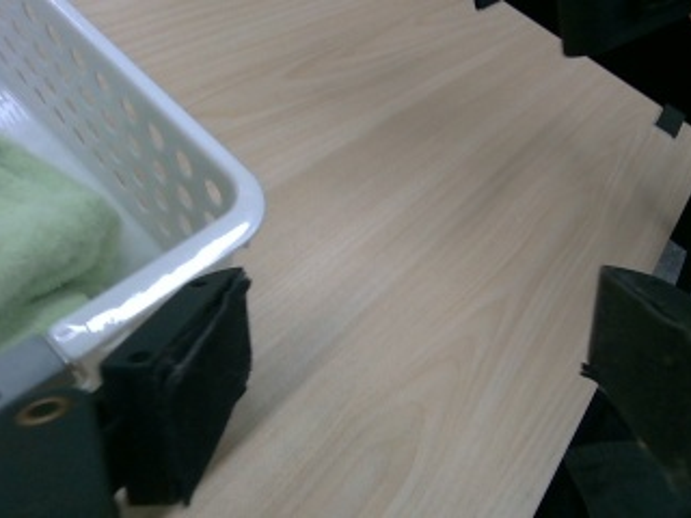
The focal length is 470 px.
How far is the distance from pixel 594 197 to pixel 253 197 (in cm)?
26.1

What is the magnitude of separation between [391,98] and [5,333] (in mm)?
255

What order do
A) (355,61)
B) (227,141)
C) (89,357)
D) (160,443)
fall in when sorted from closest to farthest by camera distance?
(160,443) < (89,357) < (227,141) < (355,61)

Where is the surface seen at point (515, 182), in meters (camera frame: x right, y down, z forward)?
(0.111, -0.050, 0.298)

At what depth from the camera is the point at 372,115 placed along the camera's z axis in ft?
1.000

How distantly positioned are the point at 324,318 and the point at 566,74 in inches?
13.02

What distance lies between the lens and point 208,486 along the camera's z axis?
0.548ft

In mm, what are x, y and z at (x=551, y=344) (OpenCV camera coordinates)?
(106, 44, 233)

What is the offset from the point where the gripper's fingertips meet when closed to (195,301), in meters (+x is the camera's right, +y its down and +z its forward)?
(-0.044, -0.001, -0.033)

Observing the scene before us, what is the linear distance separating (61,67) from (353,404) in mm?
174

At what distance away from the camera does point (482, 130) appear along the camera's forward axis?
12.71 inches

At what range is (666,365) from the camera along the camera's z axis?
6.2 centimetres

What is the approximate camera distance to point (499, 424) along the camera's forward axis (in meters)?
0.203

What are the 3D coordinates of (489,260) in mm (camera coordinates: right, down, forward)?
(80, 1, 256)

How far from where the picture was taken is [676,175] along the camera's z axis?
34.3cm

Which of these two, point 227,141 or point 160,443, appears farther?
point 227,141

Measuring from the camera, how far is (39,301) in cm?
15.9

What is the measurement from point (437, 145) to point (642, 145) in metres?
0.186

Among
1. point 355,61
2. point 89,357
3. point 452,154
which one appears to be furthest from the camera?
point 355,61

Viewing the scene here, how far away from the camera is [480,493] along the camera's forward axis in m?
0.184

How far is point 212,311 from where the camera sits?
0.080m

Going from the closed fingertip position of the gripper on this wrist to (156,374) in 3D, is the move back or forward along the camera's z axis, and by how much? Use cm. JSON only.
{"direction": "back", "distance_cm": 4.9}

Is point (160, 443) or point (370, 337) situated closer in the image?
point (160, 443)

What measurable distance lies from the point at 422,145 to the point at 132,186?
0.175 m

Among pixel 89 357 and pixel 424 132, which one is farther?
pixel 424 132

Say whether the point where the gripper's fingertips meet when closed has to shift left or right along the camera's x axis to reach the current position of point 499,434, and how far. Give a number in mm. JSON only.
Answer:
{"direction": "right", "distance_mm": 49}

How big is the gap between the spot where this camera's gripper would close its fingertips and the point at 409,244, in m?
0.139
